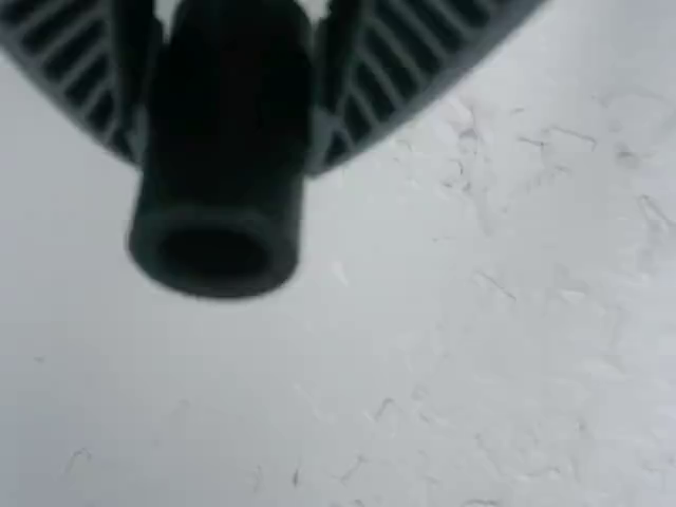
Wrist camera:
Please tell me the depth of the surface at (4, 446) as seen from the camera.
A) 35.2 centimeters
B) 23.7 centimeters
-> B
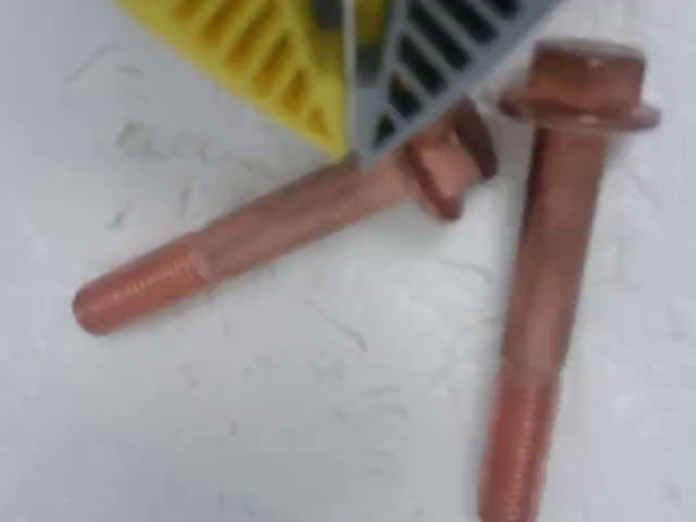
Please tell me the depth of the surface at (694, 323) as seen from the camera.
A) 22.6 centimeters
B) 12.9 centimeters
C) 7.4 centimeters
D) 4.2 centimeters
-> B
